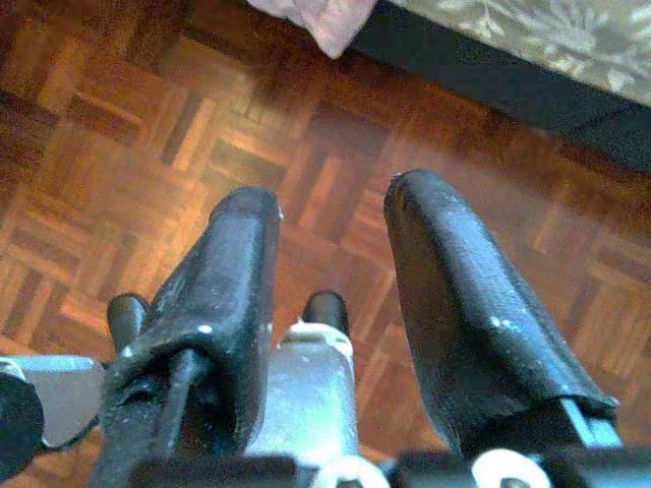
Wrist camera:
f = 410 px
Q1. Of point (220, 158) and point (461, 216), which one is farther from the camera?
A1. point (220, 158)

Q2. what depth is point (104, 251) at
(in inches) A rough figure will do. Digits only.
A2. 27

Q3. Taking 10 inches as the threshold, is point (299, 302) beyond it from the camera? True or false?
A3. True.

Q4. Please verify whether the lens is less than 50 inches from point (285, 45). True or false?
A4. True.

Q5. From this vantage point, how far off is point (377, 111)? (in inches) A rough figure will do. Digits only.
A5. 27

